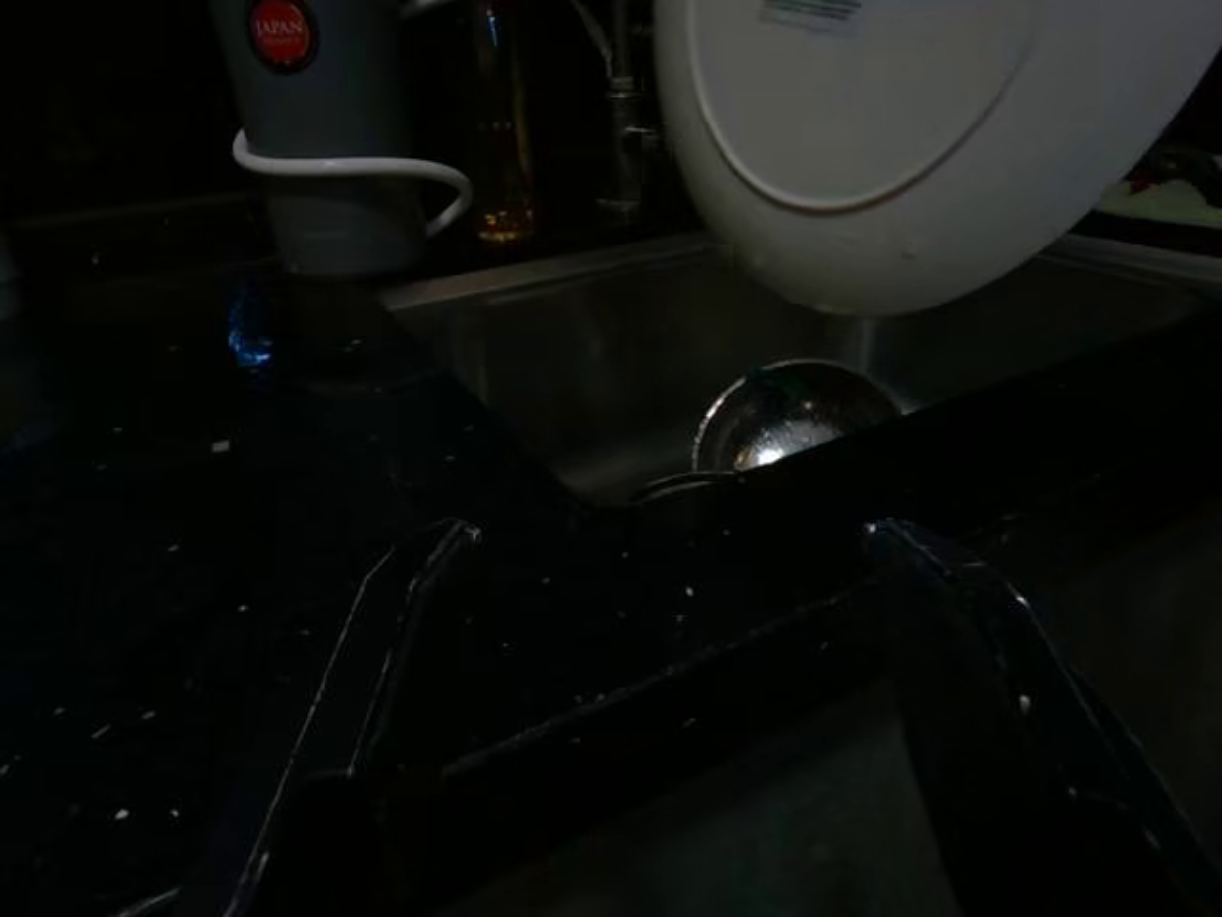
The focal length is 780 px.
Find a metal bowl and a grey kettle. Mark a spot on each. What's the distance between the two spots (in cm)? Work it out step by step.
Metal bowl: pixel (787, 419), depth: about 62.2 cm
Grey kettle: pixel (327, 134), depth: about 50.8 cm
Offset in the image plane: about 37.6 cm
Depth offset = 62.2 - 50.8 = 11.4 cm
Distance = sqrt(offset in the image plane^2 + depth offset^2) = sqrt(37.6^2 + 11.4^2) = 39.3 cm
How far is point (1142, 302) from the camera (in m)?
0.58
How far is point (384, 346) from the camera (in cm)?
41.4
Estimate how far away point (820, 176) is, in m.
0.32
